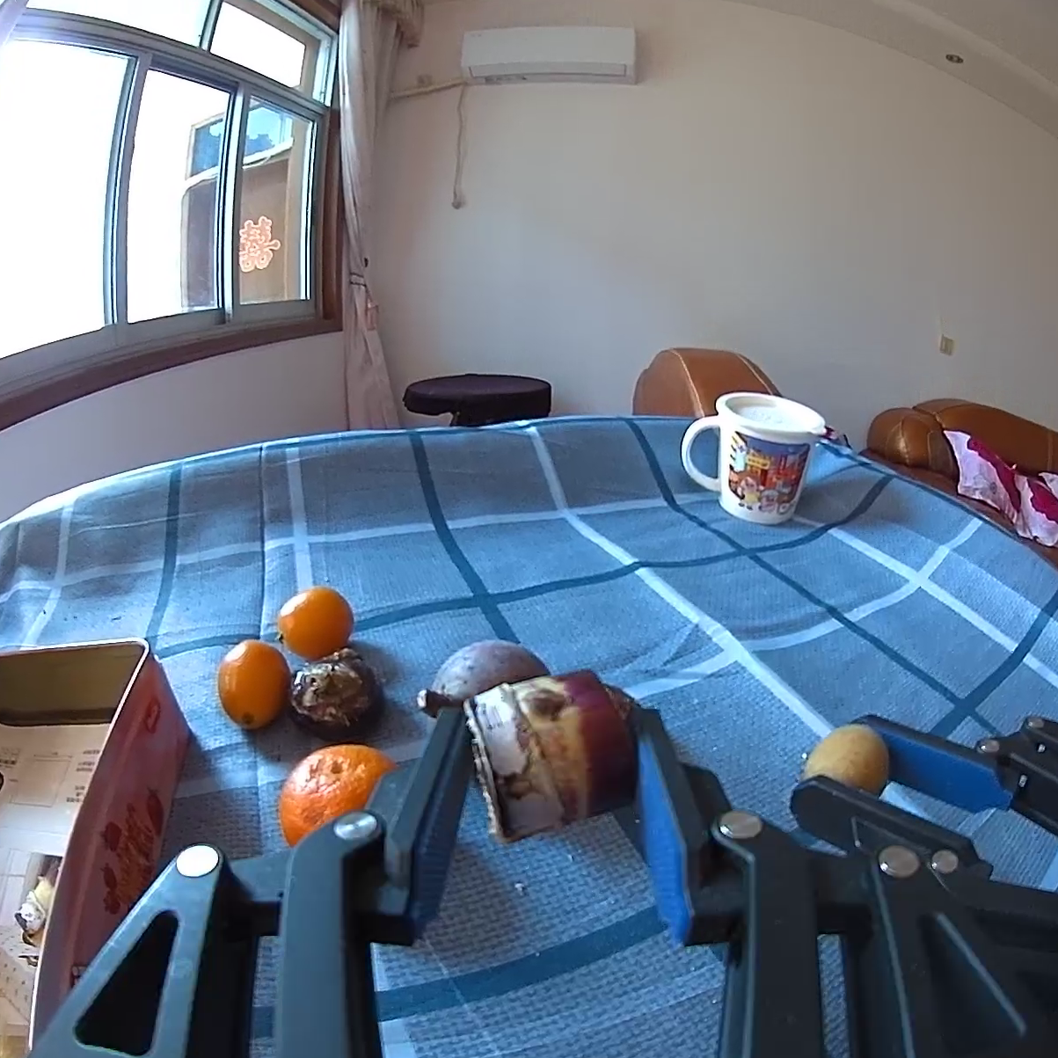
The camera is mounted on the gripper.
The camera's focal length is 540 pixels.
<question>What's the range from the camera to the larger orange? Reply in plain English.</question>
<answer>Depth: 149 millimeters.</answer>
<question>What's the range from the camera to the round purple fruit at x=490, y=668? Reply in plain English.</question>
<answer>Depth: 187 millimeters.</answer>
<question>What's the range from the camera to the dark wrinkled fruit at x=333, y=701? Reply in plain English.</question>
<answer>Depth: 204 millimeters.</answer>
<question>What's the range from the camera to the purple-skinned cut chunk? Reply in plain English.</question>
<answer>Depth: 102 millimeters.</answer>
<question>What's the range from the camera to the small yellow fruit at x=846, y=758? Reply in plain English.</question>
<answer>Depth: 125 millimeters.</answer>
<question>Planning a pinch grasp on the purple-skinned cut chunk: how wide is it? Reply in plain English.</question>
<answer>Best guess: 32 millimeters.</answer>
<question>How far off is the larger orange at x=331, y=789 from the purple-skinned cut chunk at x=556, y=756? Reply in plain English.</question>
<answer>That's roughly 88 millimeters.</answer>
